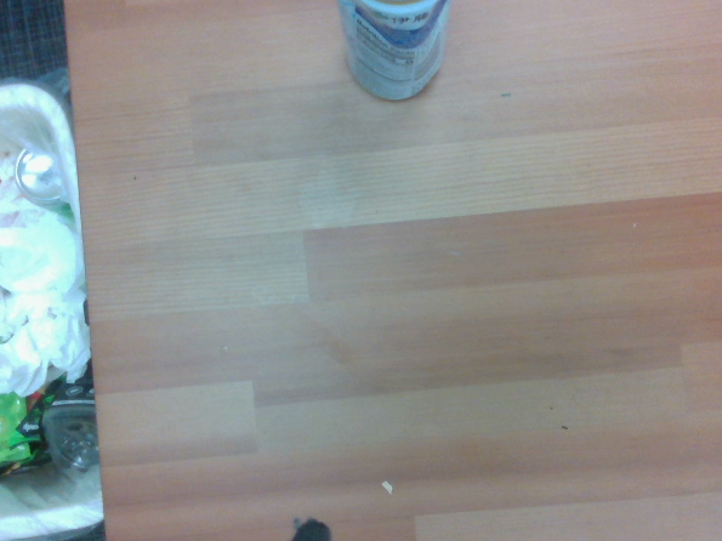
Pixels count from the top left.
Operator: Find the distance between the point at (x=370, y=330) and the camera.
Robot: 44.2 cm.
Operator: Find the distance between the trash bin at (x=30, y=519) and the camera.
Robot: 91.3 cm.
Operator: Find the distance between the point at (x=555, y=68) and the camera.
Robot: 44.9 cm.
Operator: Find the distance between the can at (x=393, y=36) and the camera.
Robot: 34.6 cm.
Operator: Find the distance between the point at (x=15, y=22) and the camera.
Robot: 113.6 cm.
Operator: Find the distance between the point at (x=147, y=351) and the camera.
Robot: 44.3 cm.
